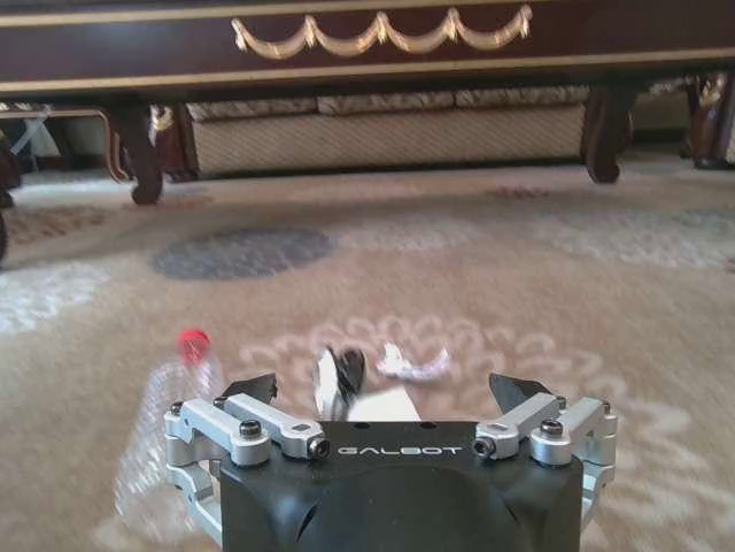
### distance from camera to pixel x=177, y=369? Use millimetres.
around 372 millimetres

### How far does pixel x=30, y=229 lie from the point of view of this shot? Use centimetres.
around 118.6 centimetres

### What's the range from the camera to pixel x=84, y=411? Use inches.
around 16.2 inches

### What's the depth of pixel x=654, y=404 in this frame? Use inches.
around 15.1 inches

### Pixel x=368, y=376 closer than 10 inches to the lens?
no

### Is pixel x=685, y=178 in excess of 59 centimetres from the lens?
yes

